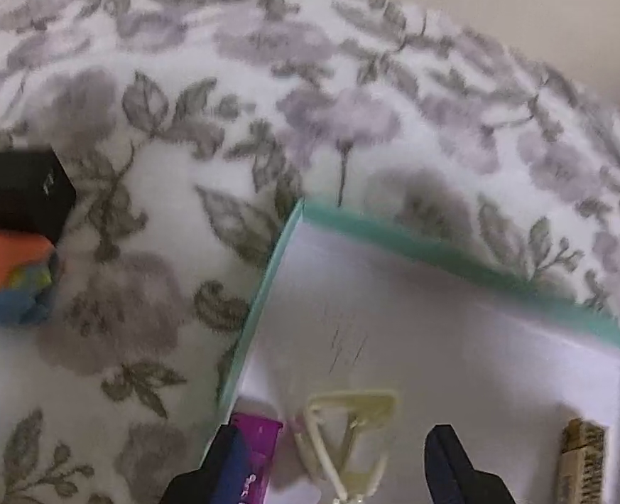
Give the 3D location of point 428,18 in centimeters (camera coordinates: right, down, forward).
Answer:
(9.2, -19.6, 31.3)

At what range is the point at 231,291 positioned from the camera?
0.622 ft

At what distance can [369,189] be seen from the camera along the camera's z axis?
225 millimetres

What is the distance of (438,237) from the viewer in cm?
22.0

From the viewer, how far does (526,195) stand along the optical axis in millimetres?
248

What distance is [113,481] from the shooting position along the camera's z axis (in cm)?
14.6

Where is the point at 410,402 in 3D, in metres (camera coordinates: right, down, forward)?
(0.044, 0.065, 0.178)

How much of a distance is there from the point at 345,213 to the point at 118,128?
0.14 metres

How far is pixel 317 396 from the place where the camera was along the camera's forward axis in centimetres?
16.0

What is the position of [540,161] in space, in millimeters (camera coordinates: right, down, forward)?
(154, -67, 264)

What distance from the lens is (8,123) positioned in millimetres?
211

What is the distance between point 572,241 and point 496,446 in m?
0.14

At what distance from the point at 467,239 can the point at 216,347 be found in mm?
140

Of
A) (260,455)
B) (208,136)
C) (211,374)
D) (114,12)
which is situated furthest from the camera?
(114,12)

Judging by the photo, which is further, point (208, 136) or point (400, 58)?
point (400, 58)

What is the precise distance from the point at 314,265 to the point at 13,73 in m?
0.24

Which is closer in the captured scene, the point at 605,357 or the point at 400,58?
the point at 605,357

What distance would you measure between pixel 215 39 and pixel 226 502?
0.874ft

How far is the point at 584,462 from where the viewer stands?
0.16 meters

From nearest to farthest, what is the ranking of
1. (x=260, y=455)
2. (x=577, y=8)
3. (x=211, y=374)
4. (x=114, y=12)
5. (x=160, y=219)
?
(x=260, y=455) < (x=211, y=374) < (x=160, y=219) < (x=114, y=12) < (x=577, y=8)

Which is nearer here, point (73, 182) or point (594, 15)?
point (73, 182)

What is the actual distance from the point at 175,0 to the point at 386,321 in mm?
273

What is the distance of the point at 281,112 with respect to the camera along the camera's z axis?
238 millimetres
